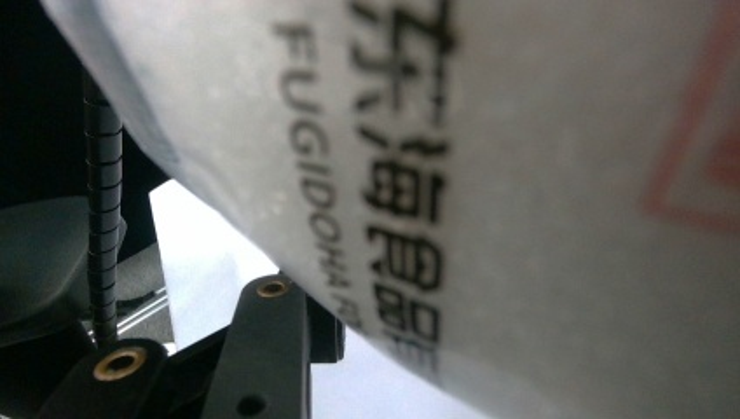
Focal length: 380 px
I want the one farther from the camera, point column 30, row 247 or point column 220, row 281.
point column 220, row 281

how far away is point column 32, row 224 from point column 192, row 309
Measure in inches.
approximately 4.0 inches

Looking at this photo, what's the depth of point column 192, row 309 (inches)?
approximately 10.0 inches

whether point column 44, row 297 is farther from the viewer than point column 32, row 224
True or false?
false

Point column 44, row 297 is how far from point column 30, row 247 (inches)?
approximately 1.5 inches

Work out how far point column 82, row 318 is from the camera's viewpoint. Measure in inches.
approximately 6.9 inches

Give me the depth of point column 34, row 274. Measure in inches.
approximately 6.6 inches

